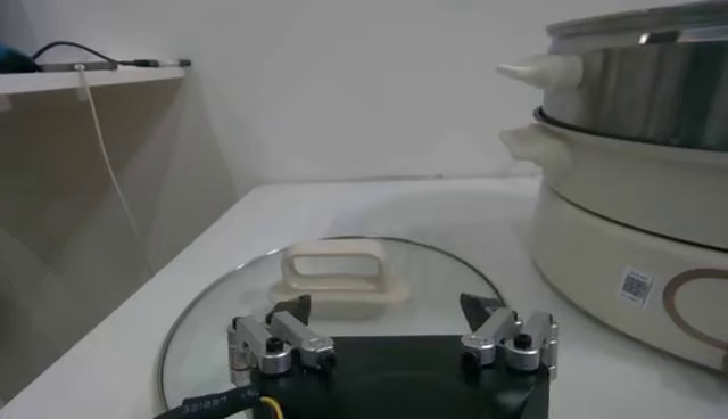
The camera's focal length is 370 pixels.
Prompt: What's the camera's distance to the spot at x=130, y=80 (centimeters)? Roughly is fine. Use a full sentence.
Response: The spot at x=130, y=80 lies at roughly 50 centimetres from the camera.

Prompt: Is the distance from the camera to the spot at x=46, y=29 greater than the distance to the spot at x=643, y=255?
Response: Yes.

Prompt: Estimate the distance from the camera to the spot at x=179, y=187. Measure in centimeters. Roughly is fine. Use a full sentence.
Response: The camera depth at the spot at x=179, y=187 is 72 centimetres.

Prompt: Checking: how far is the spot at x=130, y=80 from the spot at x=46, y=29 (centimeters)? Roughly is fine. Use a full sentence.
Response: From the spot at x=130, y=80 to the spot at x=46, y=29 it is 29 centimetres.

